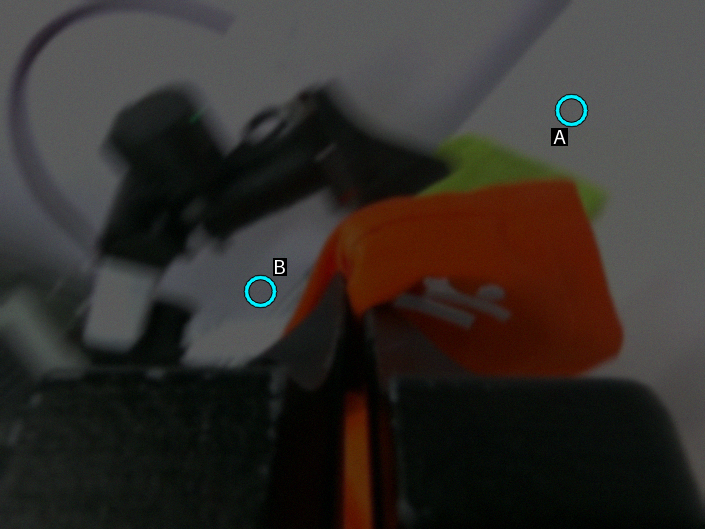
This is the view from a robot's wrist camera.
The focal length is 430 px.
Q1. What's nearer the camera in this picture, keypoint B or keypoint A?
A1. keypoint A

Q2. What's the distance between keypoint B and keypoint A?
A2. 63.3 centimetres

